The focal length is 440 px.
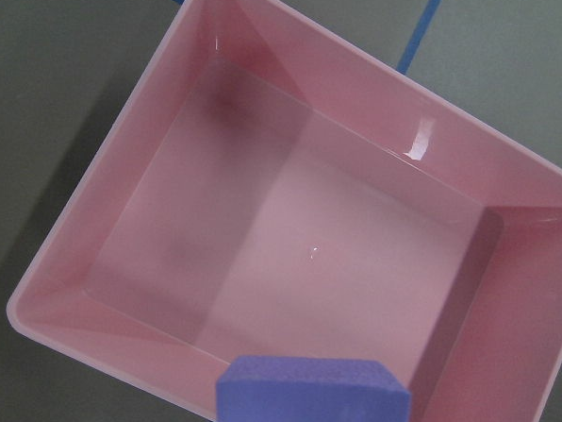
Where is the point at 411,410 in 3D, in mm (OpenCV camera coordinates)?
(112, 171, 374)

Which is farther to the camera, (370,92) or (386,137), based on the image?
(386,137)

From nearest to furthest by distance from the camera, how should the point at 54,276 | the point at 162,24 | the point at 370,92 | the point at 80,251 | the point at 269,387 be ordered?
the point at 269,387 < the point at 54,276 < the point at 80,251 < the point at 370,92 < the point at 162,24

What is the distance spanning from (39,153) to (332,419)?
0.32 m

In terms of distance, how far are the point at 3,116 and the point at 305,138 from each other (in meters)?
0.24

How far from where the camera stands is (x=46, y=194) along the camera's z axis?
0.34 m

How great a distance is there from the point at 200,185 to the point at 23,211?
0.14 metres

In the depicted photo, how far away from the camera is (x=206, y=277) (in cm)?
35.3

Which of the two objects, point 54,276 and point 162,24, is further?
point 162,24

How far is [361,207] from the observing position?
0.38m

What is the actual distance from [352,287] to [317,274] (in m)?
0.03

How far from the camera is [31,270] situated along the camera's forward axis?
0.23m

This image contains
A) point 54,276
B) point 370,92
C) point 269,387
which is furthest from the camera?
point 370,92

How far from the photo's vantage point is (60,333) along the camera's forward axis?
250 millimetres

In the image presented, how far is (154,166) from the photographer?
353 mm

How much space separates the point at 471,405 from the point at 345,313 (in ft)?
0.38

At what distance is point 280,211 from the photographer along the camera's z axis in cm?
36.6

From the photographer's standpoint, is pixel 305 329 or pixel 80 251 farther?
pixel 305 329

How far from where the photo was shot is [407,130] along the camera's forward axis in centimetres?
34.3

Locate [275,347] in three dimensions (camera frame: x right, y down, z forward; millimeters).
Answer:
(-4, 112, 358)

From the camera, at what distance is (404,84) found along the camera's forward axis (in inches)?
11.33

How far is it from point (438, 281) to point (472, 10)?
255mm

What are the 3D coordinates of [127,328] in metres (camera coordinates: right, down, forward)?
(-0.114, 0.087, 0.325)
